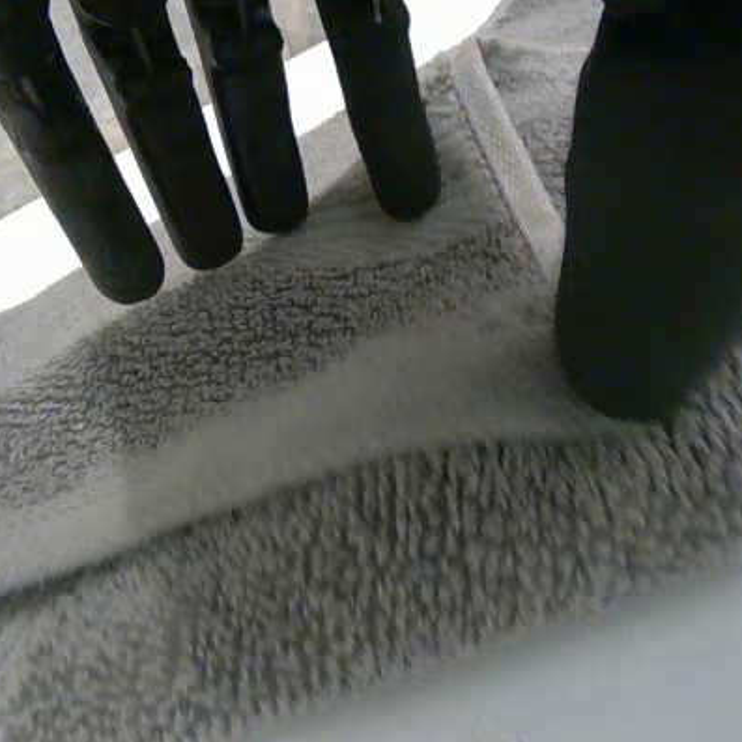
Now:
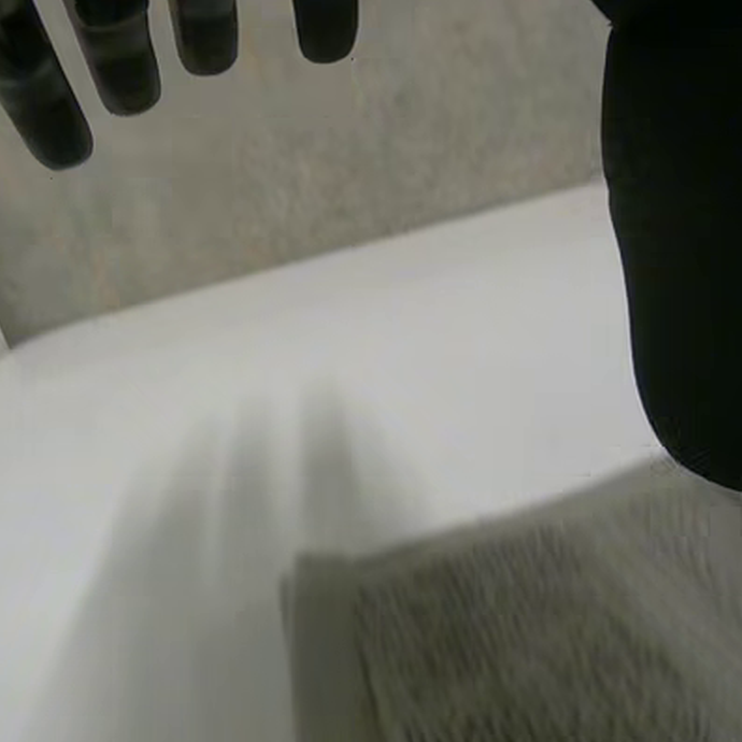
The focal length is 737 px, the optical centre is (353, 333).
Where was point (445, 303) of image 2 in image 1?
out of view
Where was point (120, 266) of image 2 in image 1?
out of view
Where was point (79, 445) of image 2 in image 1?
out of view
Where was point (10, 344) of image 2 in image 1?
out of view
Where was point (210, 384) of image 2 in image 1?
out of view
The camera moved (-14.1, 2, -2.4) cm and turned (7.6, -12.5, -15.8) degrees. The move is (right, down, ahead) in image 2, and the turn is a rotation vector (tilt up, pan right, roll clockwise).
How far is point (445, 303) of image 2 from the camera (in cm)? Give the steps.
Same point in image 1: out of view, so can't triangulate
Depth ≈ 39.8 cm
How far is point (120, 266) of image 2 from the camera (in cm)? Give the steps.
Same point in image 1: out of view, so can't triangulate
Depth ≈ 58.9 cm
